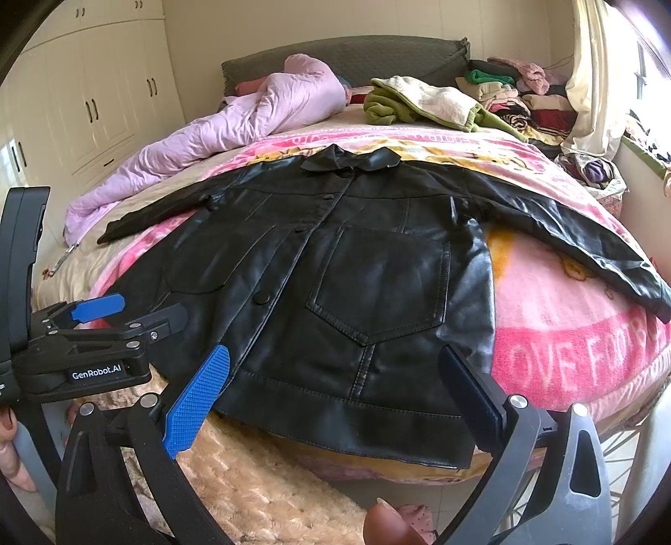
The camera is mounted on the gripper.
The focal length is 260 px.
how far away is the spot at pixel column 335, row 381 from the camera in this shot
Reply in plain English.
The depth is 0.193 m.
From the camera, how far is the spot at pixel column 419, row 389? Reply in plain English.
The spot at pixel column 419, row 389 sits about 0.176 m away.
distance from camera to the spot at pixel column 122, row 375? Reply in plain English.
The depth is 0.090 m.
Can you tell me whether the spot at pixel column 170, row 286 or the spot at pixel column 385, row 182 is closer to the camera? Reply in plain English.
The spot at pixel column 170, row 286, it seems.
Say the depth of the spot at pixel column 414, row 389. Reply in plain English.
0.178 m or so.
